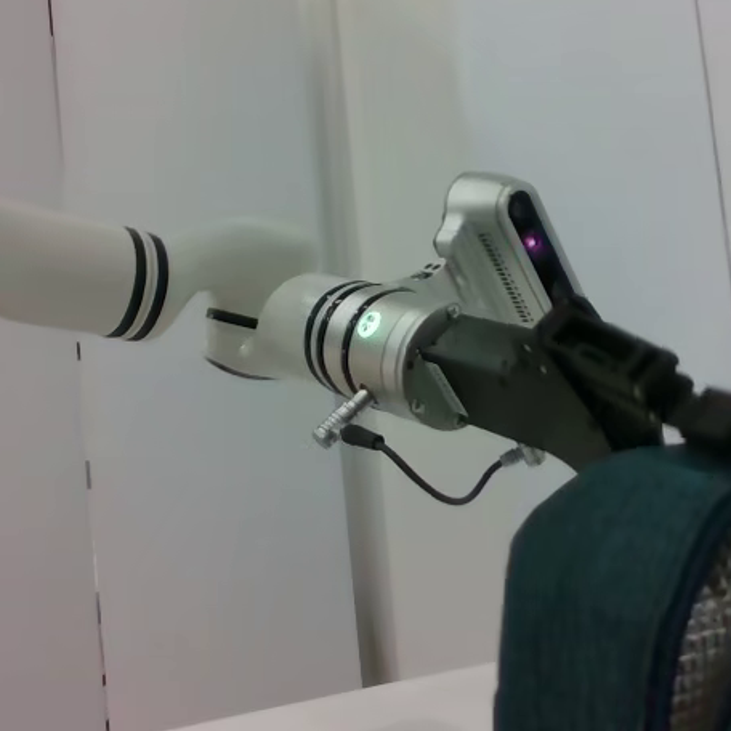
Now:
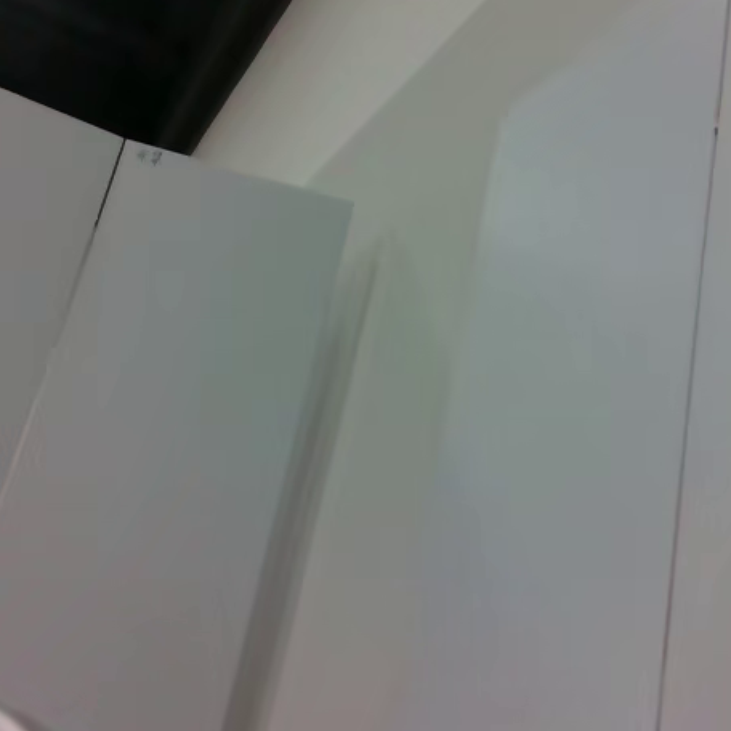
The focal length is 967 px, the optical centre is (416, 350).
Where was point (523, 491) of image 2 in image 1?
[559, 115]
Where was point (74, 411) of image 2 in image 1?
[113, 189]
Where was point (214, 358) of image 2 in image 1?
[220, 102]
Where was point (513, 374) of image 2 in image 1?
[520, 14]
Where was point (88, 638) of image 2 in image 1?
[203, 379]
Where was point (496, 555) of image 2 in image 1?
[549, 179]
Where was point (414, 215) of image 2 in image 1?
out of view
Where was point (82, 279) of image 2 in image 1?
[71, 62]
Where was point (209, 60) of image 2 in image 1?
out of view
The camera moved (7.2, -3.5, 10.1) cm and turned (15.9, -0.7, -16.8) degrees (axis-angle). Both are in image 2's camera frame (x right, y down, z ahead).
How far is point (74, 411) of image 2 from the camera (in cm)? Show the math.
Match in image 1: (113, 189)
Lens distortion: small
Corrected for the turn = (113, 189) rotated by (-15.9, 0.7, 16.8) degrees = (151, 378)
Parallax in x = 151 - 74 = 77 px
Pixels from centre = 151 - 416 = -265 px
Depth = (focal length * move right - pixels from centre * move ahead) / parallax = (967 * 7.2 - (-265) * 10.1) / 77 = (6962.4 - (-2676.5)) / 77 = 9638.9 / 77 = 125.2 cm
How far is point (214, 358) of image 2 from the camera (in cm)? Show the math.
Match in image 1: (220, 102)
Lens distortion: small
Corrected for the turn = (220, 102) rotated by (-15.9, 0.7, 16.8) degrees = (278, 330)
Parallax in x = 278 - 214 = 64 px
Pixels from centre = 278 - 416 = -138 px
Depth = (focal length * move right - pixels from centre * move ahead) / parallax = (967 * 7.2 - (-138) * 10.1) / 64 = (6962.4 - (-1393.8)) / 64 = 8356.2 / 64 = 130.6 cm
